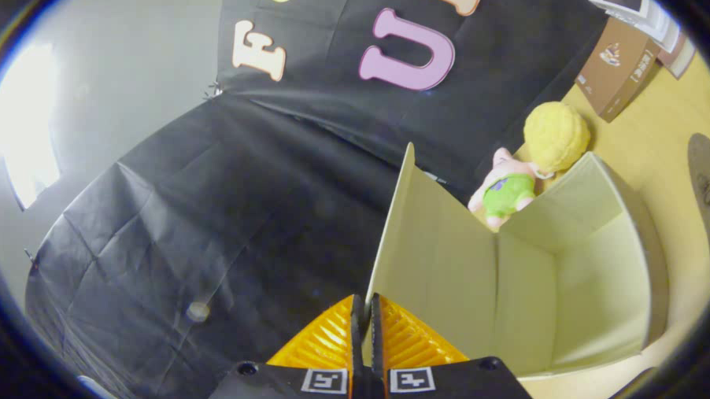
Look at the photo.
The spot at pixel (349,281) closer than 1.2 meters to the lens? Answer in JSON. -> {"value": true}
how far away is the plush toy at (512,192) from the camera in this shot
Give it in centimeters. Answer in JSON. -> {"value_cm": 50.5}
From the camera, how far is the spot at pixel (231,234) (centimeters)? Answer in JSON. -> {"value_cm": 65.9}
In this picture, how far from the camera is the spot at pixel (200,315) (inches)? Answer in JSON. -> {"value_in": 19.0}
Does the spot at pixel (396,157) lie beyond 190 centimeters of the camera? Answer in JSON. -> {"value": false}
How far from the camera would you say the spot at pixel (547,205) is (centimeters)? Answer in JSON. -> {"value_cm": 29.3}
